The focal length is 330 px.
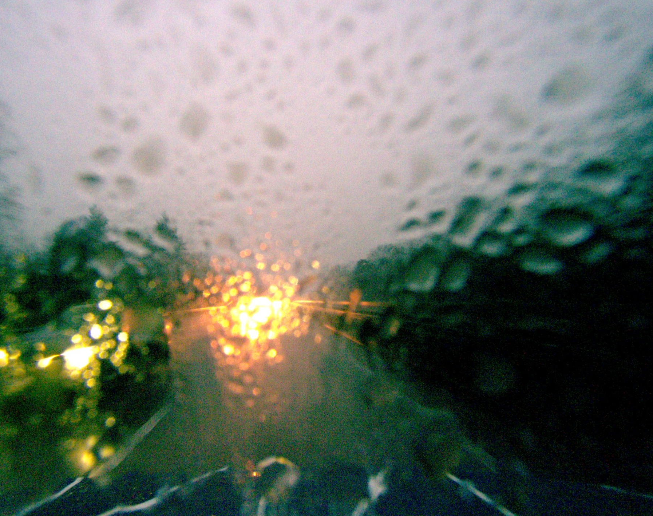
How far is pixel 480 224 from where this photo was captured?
5218 cm

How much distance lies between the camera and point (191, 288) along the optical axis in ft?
204

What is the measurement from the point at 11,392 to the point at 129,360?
1.78 meters

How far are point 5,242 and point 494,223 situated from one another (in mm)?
60626

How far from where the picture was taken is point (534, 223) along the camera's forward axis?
47.3 m

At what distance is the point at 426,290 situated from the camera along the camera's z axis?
71621mm

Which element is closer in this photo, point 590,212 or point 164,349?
point 164,349

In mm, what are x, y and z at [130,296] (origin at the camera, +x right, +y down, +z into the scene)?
(-17218, 3306, 26475)

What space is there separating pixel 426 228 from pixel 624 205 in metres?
33.9

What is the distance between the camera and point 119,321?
610 centimetres

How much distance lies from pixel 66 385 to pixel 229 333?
1166 centimetres

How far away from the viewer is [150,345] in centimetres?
710

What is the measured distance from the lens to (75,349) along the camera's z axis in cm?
454

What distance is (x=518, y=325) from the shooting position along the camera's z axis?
576 centimetres

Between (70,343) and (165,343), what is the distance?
10.7 feet

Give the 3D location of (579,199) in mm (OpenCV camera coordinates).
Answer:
(23005, -5002, 36205)

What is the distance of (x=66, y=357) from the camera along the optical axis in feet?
14.4

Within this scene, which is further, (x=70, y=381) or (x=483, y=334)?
(x=483, y=334)

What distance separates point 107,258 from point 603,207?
4681 cm

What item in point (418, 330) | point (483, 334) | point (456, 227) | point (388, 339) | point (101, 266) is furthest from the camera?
point (456, 227)

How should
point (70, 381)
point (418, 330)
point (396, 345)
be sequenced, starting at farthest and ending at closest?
point (396, 345)
point (418, 330)
point (70, 381)

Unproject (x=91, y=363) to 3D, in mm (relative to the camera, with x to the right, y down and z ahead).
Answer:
(-3761, 1674, 4596)
